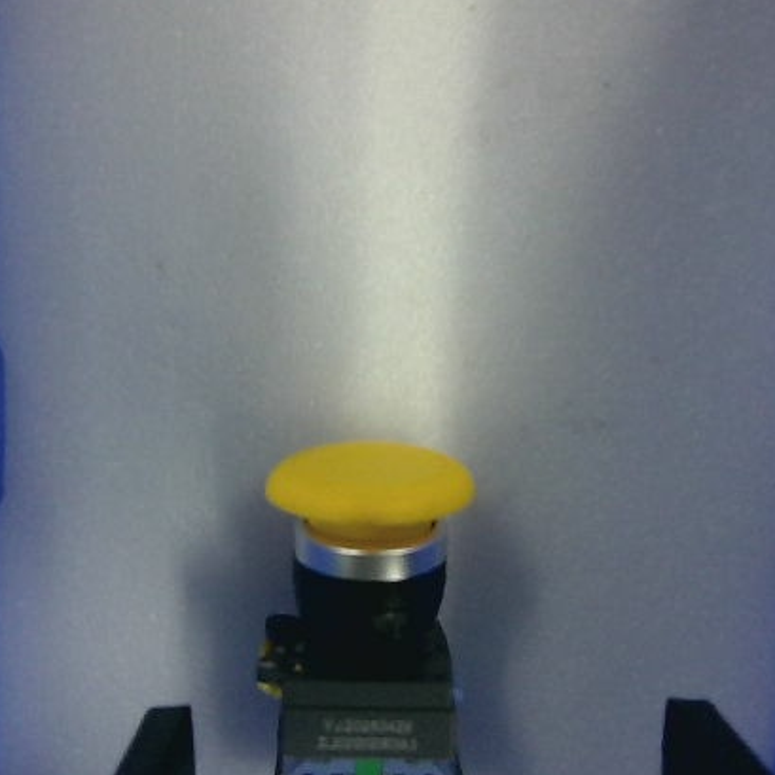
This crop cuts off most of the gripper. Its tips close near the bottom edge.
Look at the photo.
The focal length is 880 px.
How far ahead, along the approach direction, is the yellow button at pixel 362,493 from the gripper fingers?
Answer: 1.5 centimeters.
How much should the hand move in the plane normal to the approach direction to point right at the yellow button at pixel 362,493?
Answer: 1.2 centimeters to the left, then 4.3 centimeters up.
